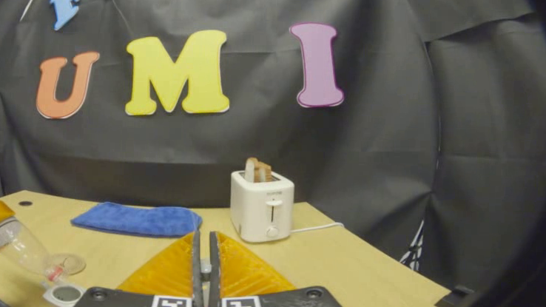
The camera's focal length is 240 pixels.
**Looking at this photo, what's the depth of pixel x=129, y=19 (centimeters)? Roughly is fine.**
66 cm

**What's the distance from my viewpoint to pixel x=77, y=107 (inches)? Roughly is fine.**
25 in

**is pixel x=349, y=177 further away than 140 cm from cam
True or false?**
false

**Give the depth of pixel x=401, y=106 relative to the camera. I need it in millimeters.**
674 mm

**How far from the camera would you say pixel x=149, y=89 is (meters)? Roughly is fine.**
0.67 m

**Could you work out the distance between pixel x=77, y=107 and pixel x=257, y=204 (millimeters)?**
735 mm

